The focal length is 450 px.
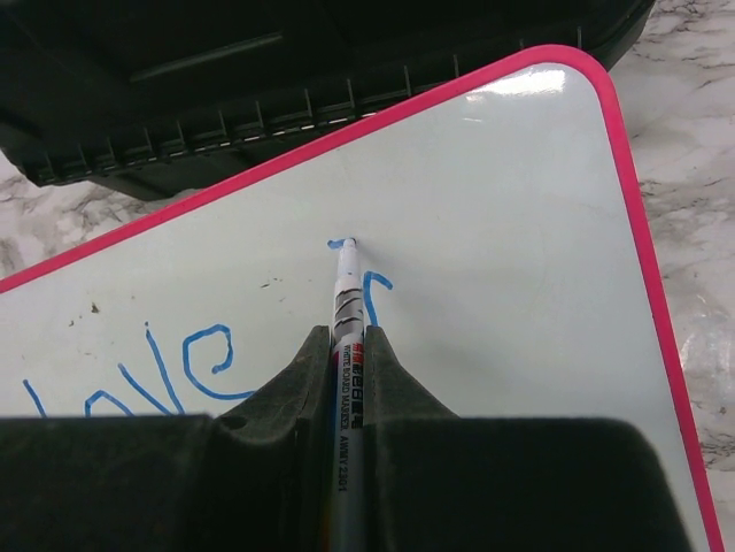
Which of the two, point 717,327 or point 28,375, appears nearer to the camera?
point 28,375

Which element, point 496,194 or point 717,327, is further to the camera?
point 717,327

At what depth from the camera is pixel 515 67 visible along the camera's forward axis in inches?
6.29

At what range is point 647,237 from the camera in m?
0.17

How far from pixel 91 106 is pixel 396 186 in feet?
0.67

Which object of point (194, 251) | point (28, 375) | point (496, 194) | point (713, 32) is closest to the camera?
point (496, 194)

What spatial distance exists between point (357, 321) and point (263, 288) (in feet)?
0.24

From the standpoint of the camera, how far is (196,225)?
0.19 metres

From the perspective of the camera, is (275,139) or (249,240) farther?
(275,139)

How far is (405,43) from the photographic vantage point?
0.22 metres

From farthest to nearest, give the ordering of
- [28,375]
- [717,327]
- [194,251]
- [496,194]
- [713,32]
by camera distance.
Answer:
[713,32], [717,327], [28,375], [194,251], [496,194]

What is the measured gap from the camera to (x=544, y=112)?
0.16 m

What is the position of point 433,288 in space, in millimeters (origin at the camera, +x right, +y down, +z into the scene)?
(26, 4, 185)

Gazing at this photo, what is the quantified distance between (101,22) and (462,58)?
0.17m

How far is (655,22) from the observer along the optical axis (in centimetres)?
30.8

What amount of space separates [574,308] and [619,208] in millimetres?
42

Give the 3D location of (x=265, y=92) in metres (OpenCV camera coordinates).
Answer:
(-0.058, -0.102, 0.247)

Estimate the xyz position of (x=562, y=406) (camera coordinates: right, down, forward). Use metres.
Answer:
(0.083, 0.055, 0.194)

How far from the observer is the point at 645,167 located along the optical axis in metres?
0.29

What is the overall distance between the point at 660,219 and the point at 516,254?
170 mm

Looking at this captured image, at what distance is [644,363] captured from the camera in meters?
0.18

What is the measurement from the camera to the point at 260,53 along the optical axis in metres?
0.22
